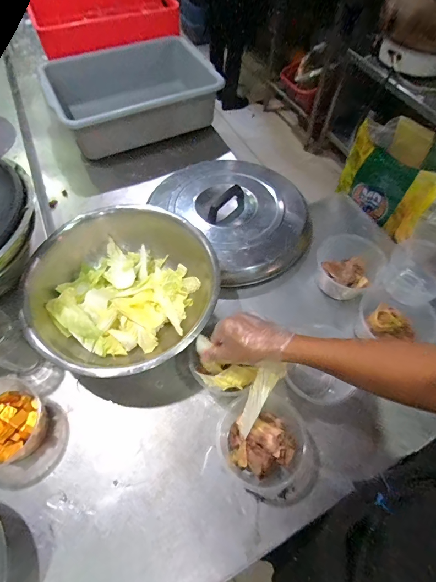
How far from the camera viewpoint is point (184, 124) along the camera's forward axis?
97.2 cm

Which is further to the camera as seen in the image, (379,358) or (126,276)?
(126,276)

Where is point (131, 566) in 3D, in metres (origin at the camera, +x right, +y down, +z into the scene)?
(-0.139, 0.442, 0.500)

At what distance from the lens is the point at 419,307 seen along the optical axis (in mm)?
674

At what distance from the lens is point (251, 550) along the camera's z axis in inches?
19.71

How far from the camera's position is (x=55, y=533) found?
511mm

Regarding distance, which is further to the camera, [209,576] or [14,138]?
[14,138]

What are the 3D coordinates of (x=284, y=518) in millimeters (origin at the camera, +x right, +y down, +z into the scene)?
(112, 379, 521)

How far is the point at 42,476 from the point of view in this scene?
0.55 metres

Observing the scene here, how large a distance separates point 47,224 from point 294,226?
2.057 ft

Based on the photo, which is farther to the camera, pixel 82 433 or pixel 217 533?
pixel 82 433

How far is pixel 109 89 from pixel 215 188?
596 millimetres

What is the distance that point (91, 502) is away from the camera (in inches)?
21.22

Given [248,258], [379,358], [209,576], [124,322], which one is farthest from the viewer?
[248,258]

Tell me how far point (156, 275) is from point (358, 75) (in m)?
1.59

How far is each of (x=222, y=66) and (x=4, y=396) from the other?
269.6 cm

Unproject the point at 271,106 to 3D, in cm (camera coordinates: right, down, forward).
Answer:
(39.8, -138.5, 234.0)

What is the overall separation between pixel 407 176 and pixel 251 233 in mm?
370

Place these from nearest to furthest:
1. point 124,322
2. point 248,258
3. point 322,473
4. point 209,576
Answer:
1. point 209,576
2. point 322,473
3. point 124,322
4. point 248,258

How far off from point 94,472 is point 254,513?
0.948 ft

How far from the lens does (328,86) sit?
176.2 cm

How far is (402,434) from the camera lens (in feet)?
1.90

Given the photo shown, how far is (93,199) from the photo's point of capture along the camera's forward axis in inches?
35.22
